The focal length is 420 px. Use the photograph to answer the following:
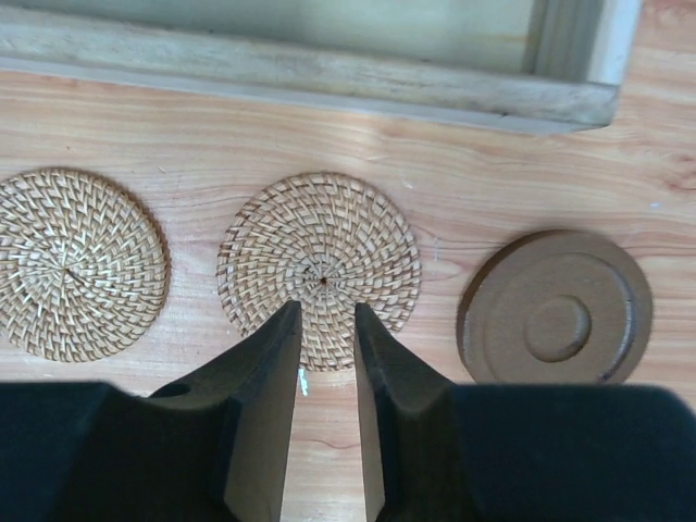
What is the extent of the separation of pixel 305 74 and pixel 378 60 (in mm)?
28

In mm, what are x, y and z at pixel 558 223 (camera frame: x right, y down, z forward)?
(117, -19, 231)

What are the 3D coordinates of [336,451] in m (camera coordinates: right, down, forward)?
(-0.005, 0.116, 0.252)

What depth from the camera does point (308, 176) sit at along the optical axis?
0.699 ft

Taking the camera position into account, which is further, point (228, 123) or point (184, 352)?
point (184, 352)

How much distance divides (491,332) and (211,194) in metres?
0.167

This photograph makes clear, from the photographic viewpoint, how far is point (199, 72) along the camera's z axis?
15.5 centimetres

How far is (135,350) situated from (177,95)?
0.136 metres

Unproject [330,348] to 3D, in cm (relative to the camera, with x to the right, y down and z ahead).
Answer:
(-0.8, 5.0, 23.3)

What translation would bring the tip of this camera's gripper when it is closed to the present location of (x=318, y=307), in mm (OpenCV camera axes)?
(-8, 7, 78)

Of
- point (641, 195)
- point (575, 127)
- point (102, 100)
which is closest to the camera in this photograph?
point (575, 127)

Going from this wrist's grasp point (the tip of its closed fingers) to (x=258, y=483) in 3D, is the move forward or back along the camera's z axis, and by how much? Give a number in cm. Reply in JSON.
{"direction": "back", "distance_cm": 6.9}

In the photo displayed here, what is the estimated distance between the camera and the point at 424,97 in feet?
0.530

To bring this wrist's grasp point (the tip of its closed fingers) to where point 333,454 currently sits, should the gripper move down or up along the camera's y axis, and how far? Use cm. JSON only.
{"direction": "down", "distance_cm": 9.8}

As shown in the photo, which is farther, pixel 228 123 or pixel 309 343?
pixel 309 343

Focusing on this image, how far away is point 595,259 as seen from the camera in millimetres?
228

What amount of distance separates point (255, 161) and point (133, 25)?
0.256 ft

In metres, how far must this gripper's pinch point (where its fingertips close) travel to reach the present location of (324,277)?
0.077

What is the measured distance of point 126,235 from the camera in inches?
8.30

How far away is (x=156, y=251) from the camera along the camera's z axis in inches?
8.41

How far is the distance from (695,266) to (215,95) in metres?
0.281

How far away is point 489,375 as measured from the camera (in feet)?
0.781

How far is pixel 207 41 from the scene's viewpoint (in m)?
0.152

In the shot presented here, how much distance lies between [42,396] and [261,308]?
0.635ft

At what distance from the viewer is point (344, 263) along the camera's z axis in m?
0.223

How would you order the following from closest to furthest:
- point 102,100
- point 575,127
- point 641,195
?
1. point 575,127
2. point 102,100
3. point 641,195

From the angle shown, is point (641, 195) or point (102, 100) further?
point (641, 195)
